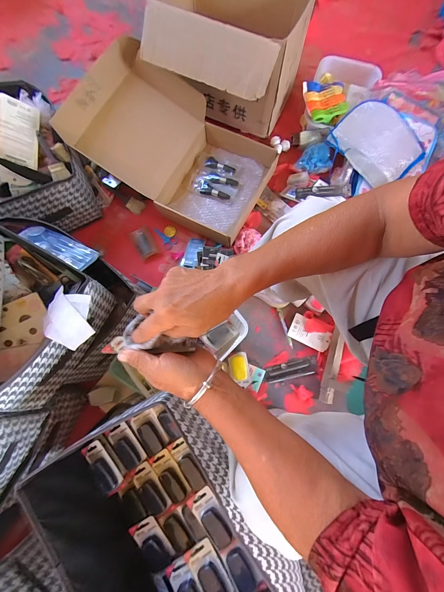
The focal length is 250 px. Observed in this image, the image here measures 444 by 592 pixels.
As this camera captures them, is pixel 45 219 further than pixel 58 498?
Yes

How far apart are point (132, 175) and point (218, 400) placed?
737 mm

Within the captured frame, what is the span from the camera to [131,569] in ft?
1.609

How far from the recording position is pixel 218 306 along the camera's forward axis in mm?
258

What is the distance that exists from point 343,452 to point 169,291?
293mm

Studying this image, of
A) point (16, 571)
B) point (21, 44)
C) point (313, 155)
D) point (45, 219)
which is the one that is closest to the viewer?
point (16, 571)

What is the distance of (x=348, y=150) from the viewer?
0.795m

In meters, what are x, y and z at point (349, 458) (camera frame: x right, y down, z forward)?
(0.155, 0.198, 0.309)

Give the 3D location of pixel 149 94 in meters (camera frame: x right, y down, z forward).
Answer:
(-0.218, -0.600, 0.752)

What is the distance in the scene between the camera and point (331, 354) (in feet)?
2.422

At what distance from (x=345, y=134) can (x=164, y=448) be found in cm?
100.5

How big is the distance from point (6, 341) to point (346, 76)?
4.160ft

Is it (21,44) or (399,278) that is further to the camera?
(21,44)

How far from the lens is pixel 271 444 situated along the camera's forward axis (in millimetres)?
261

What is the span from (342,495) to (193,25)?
0.964 meters

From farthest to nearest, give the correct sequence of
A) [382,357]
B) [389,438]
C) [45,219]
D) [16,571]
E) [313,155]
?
[313,155] → [45,219] → [16,571] → [382,357] → [389,438]

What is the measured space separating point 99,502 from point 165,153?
37.35 inches

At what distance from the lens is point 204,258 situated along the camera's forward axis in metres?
0.716

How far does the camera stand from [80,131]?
682 mm

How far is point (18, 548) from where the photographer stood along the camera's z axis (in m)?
0.542

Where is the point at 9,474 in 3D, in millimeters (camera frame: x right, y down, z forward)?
(-457, 383, 539)

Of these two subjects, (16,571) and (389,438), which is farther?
(16,571)

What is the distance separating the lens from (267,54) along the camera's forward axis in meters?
0.626
